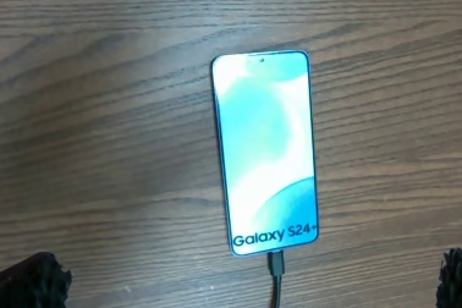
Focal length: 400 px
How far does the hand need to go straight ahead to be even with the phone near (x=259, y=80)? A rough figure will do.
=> 22cm
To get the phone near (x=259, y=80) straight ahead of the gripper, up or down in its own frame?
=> down
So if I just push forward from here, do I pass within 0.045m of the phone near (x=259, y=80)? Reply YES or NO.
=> YES
